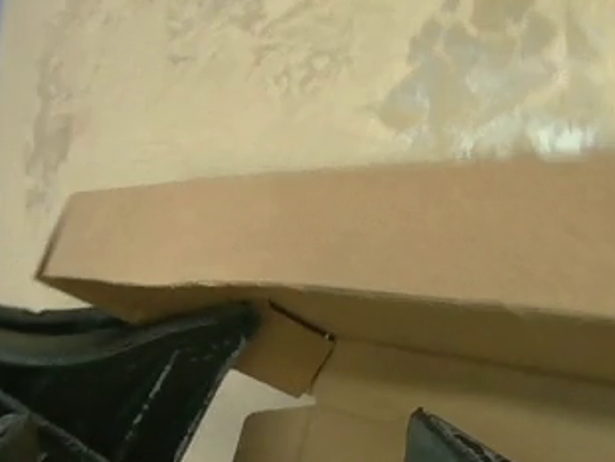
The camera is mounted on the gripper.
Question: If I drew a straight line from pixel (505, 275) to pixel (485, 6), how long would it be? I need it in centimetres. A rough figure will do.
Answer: 20 cm

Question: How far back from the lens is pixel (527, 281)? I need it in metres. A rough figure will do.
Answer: 0.14 m

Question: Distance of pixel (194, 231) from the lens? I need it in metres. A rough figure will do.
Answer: 0.21 m

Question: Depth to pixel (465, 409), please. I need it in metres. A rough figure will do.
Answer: 0.27 m

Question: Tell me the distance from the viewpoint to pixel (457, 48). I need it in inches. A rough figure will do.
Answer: 13 in

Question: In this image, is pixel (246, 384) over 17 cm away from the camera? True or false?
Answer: true

